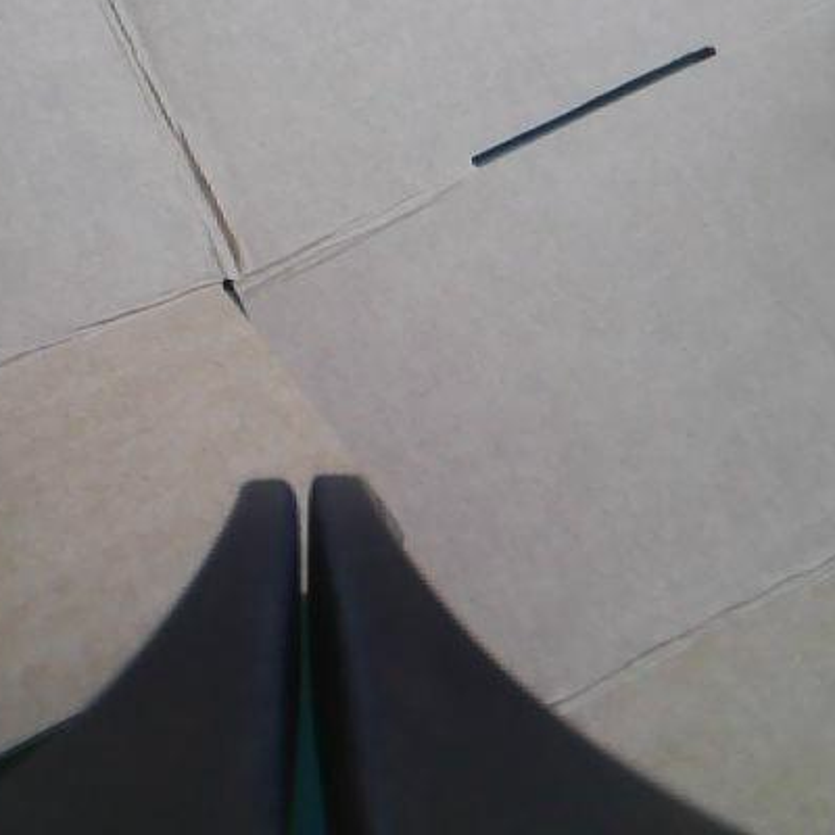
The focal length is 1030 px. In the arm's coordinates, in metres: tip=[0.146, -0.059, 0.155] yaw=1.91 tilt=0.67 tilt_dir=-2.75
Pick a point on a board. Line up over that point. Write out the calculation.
Board: at (470, 358)
Where the gripper would land: (324, 576)
Error right in the image ≈ 0.031 m
Error up in the image ≈ 0.044 m
Image right, in the arm's axes = (cos(yaw), sin(yaw)) = (cos(1.91), sin(1.91)) = (-0.333, 0.943)
Image up, in the arm's axes = (-sin(yaw), cos(yaw)) = (-0.943, -0.333)
Move = error right * image right + error up * image up = 0.031 * (-0.333, 0.943) + 0.044 * (-0.943, -0.333) = (-0.052, 0.015) m
Goal = tip + move = (0.146, -0.059) + (-0.052, 0.015) = (0.094, -0.044) m
Distance to move = sqrt((-0.052)^2 + 0.015^2) = 0.054 m
Lined up to begin with (within 0.02 m)? 0.054 >= 0.02, so no
